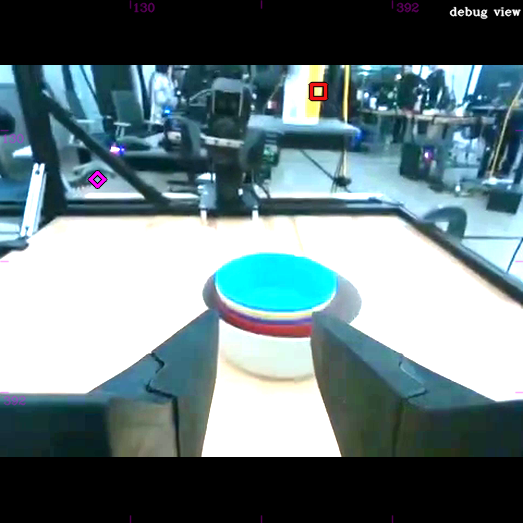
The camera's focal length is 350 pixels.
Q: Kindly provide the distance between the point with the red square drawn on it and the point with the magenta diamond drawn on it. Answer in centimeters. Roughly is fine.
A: About 340 cm.
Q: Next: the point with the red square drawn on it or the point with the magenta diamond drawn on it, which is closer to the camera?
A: The point with the red square drawn on it.
